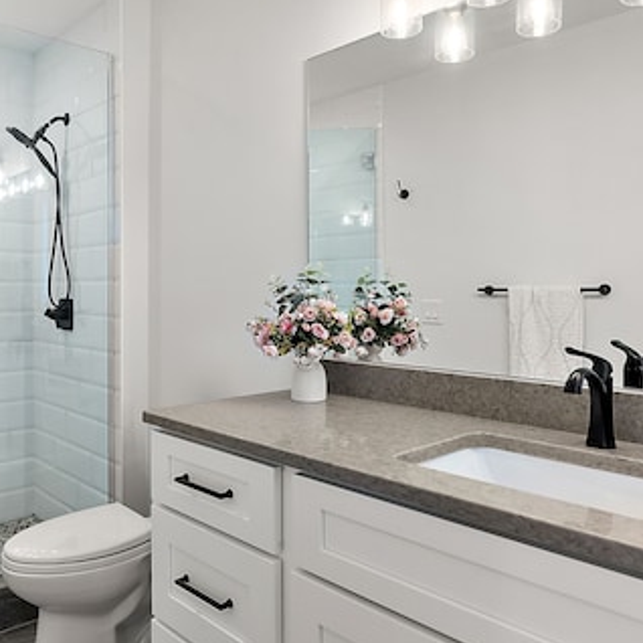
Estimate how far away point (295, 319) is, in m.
1.80
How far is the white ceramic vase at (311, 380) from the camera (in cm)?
183.5
